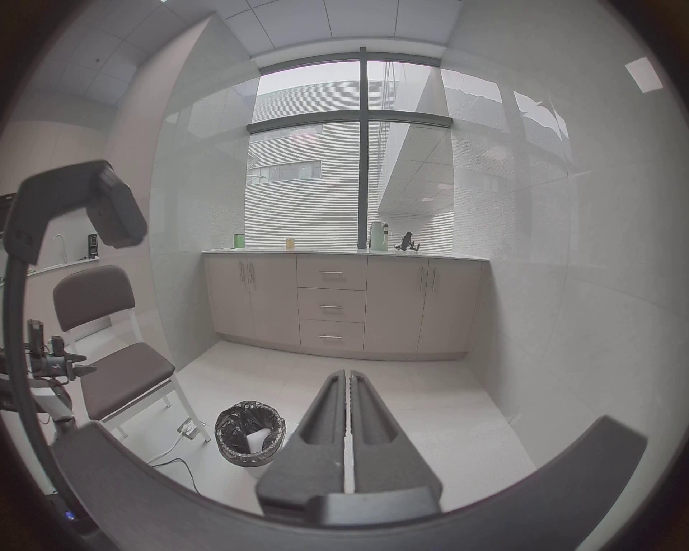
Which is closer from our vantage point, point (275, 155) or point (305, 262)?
point (305, 262)

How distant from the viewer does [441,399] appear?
2.909ft

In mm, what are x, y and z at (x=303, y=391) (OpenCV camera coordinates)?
(-244, 687, 982)

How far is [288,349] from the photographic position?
1356 millimetres

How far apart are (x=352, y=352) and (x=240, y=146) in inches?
83.39

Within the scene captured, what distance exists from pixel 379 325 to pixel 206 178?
1691 mm

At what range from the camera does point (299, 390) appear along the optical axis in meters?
0.995

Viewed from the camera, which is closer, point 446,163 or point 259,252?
point 259,252

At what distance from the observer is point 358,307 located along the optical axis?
1.176 metres

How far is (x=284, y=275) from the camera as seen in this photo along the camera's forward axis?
1191 millimetres

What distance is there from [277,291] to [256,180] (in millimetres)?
1238

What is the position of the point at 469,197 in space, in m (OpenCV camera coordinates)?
(0.966, -0.604, 1.203)

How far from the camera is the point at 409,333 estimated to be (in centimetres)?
117.4

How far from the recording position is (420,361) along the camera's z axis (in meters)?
1.269

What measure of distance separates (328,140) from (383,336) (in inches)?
69.09

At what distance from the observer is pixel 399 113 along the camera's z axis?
1.314 m

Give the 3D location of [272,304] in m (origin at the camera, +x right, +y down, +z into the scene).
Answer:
(-0.505, 0.202, 1.247)

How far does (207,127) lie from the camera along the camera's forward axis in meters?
0.998

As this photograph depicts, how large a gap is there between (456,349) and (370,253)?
36.94 inches

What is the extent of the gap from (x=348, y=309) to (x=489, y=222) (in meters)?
1.084

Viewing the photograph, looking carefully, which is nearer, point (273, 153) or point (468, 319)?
point (468, 319)
